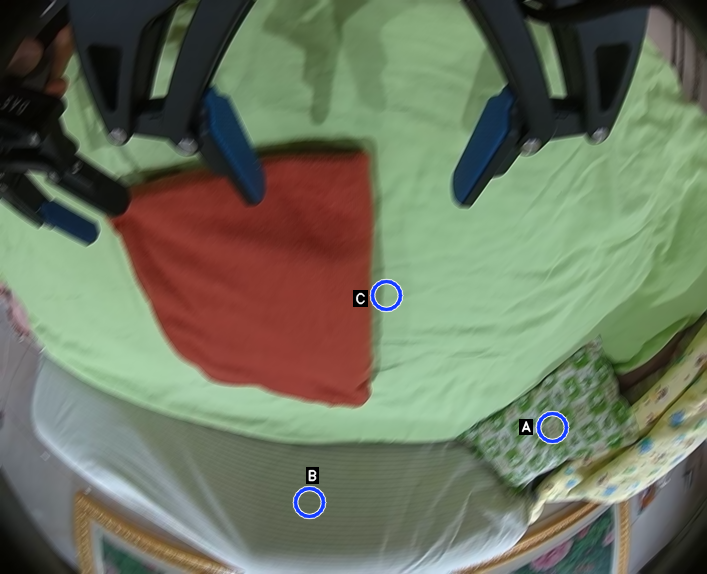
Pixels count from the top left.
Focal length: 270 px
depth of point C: 26.1 centimetres
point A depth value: 37.3 centimetres
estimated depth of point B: 38.2 centimetres
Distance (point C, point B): 44.4 centimetres
